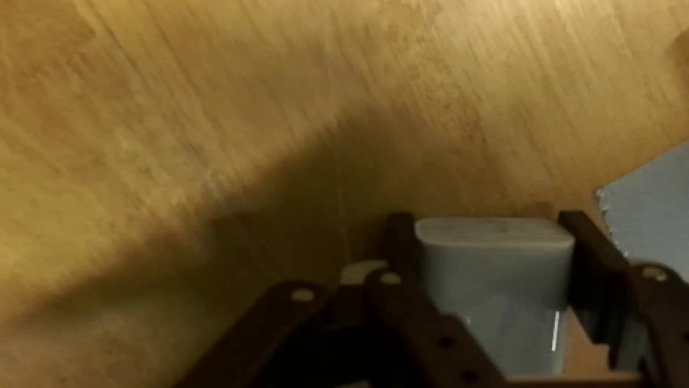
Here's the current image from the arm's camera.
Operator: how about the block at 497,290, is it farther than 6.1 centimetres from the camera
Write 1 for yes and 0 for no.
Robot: 1
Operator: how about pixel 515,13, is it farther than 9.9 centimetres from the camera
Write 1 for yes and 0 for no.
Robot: 1
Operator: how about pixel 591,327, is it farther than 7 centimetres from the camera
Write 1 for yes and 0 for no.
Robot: 1
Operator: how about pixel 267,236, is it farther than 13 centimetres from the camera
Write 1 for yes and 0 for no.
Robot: 1
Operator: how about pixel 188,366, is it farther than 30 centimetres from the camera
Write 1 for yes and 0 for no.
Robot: 0
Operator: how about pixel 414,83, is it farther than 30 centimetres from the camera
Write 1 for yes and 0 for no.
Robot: 0
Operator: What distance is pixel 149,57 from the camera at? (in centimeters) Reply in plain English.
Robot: The depth at pixel 149,57 is 15.1 centimetres.
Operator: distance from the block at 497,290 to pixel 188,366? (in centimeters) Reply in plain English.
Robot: Going straight from the block at 497,290 to pixel 188,366 covers 9.3 centimetres.
